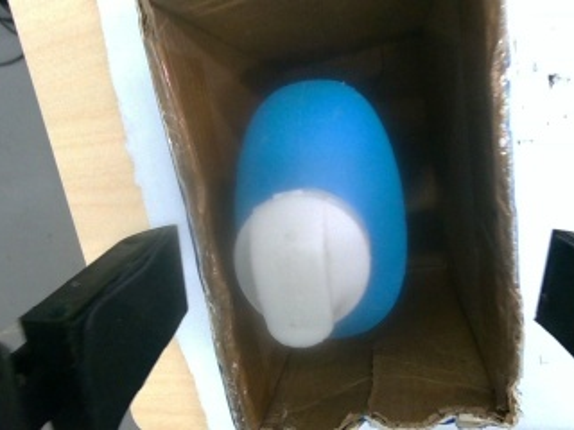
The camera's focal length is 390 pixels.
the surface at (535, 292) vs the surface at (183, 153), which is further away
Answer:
surface at (535, 292)
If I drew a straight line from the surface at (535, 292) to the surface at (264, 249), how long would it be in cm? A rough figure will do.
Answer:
25
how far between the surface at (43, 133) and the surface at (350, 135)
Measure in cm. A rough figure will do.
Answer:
120
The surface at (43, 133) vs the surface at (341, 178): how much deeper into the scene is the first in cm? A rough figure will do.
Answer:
99
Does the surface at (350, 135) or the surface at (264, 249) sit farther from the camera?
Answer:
surface at (350, 135)
